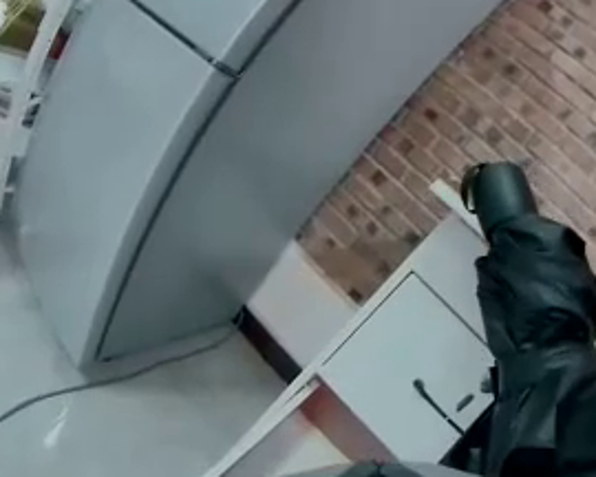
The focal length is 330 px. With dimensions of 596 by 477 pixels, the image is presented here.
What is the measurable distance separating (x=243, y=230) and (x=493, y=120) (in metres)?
0.69

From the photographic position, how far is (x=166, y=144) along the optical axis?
458 mm

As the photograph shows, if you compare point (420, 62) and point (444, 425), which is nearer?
point (444, 425)

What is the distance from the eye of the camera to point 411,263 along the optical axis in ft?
1.16

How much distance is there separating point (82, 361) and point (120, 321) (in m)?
0.12

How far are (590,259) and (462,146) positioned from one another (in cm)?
44.6

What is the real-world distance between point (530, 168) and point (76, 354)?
112.2 centimetres

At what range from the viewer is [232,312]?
1071 mm

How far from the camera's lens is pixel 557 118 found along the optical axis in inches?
26.70

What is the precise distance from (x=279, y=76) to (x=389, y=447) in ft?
1.81

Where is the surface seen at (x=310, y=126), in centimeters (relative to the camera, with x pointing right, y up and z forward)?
(1.9, 22.0, 65.9)

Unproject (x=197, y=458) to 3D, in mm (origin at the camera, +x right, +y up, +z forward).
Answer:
(-247, -475, 648)

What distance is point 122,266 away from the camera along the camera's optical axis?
0.55m

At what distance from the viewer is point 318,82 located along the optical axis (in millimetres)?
576

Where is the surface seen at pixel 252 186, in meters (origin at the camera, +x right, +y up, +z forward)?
(-0.090, 0.103, 0.677)

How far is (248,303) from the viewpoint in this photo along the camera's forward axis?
3.584ft

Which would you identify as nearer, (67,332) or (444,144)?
(67,332)

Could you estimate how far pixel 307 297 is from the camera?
1.01m

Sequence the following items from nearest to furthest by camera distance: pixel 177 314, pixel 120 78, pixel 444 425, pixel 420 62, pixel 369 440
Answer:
1. pixel 444 425
2. pixel 369 440
3. pixel 120 78
4. pixel 420 62
5. pixel 177 314

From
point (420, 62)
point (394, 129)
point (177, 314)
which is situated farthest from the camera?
point (394, 129)

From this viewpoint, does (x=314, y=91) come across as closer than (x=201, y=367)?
Yes

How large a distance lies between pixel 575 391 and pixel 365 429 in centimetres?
37.9

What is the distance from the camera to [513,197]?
0.18 metres
